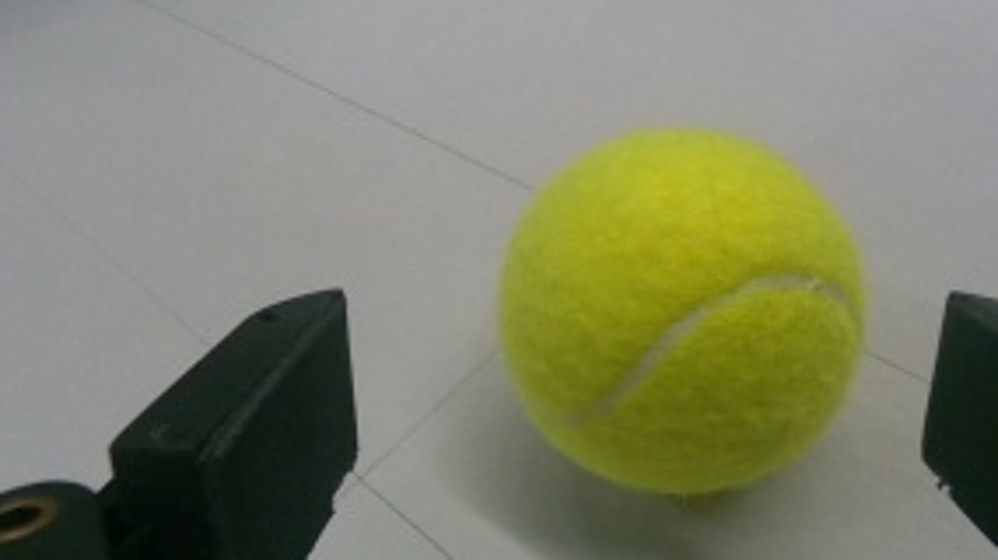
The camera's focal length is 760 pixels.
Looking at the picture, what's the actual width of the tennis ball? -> 0.06 m
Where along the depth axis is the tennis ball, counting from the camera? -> 0.11 m
